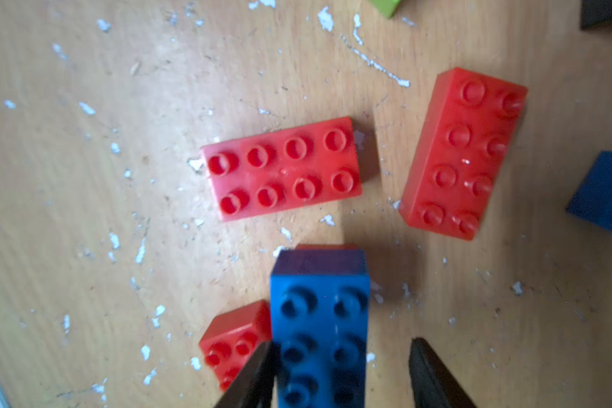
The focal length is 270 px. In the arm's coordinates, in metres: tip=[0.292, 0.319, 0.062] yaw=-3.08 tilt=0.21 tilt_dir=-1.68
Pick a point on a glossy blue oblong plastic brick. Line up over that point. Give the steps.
Glossy blue oblong plastic brick: at (320, 307)
Where the gripper would land: (337, 355)
Error right in the image ≈ -0.006 m
Error up in the image ≈ 0.021 m
Image right, in the arm's axes = (cos(yaw), sin(yaw)) = (cos(-3.08), sin(-3.08)) = (-0.998, -0.062)
Image up, in the arm's axes = (-sin(yaw), cos(yaw)) = (0.062, -0.998)
Move = error right × image right + error up × image up = -0.006 × (-0.998, -0.062) + 0.021 × (0.062, -0.998) = (0.007, -0.021) m
Target = tip + move = (0.292, 0.319) + (0.007, -0.021) = (0.299, 0.298) m
Distance to move = √(0.007² + (-0.021)²) = 0.022 m
Lined up before the move (within 0.02 m)? 0.022 ≥ 0.02, so no
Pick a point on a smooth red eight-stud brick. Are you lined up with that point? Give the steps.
Smooth red eight-stud brick: at (283, 168)
Where the gripper would land: (337, 355)
Error right in the image ≈ -0.022 m
Error up in the image ≈ 0.056 m
Image right, in the arm's axes = (cos(yaw), sin(yaw)) = (cos(-3.08), sin(-3.08)) = (-0.998, -0.062)
Image up, in the arm's axes = (-sin(yaw), cos(yaw)) = (0.062, -0.998)
Move = error right × image right + error up × image up = -0.022 × (-0.998, -0.062) + 0.056 × (0.062, -0.998) = (0.025, -0.055) m
Target = tip + move = (0.292, 0.319) + (0.025, -0.055) = (0.317, 0.264) m
Distance to move = √(0.025² + (-0.055)²) = 0.060 m
Lined up (within 0.02 m)? 0.060 ≥ 0.02, so no
